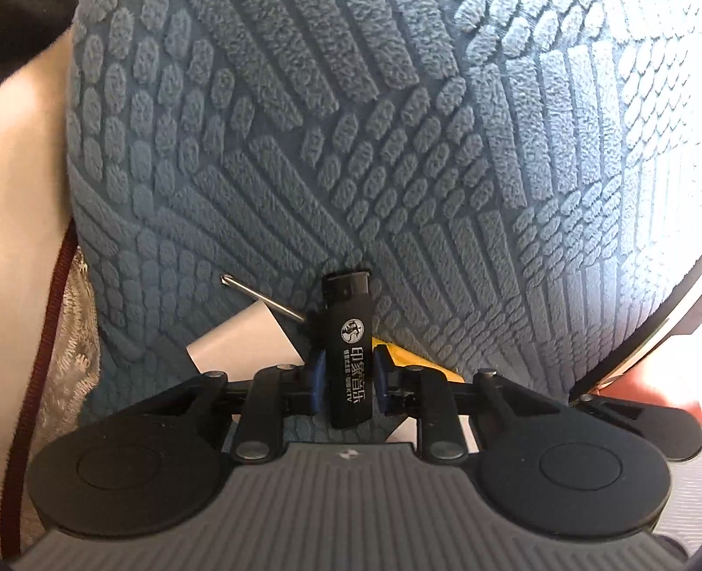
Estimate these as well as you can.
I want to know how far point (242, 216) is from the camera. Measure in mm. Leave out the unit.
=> 126
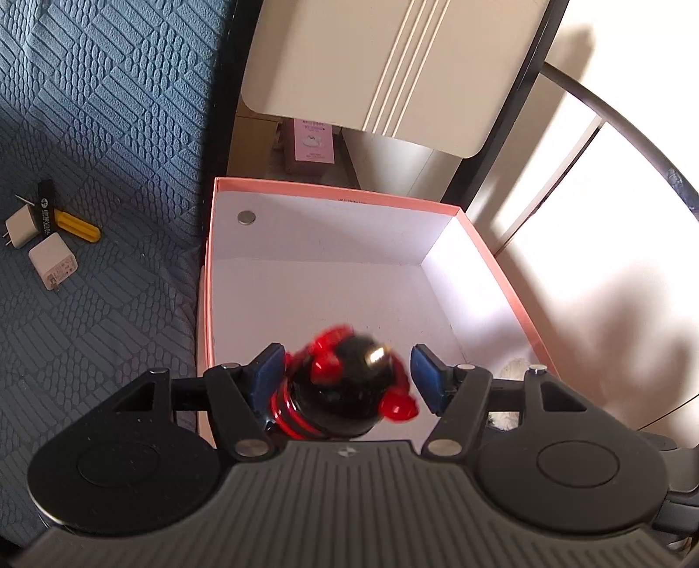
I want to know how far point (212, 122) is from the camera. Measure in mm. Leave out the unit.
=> 271
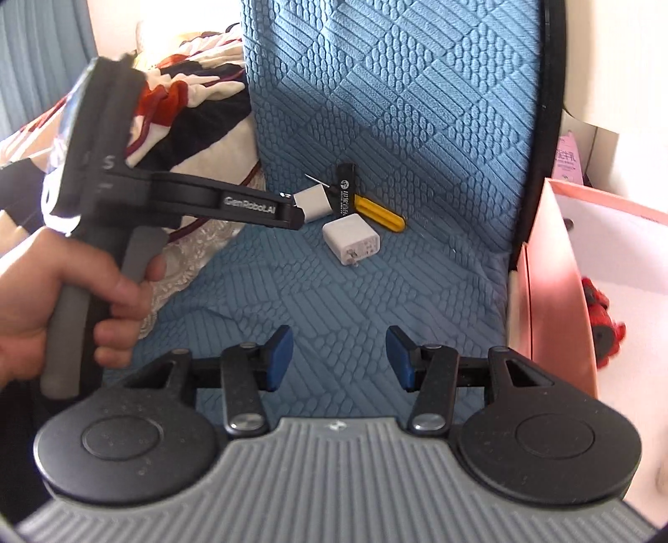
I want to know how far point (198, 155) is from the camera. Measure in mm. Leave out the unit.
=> 347
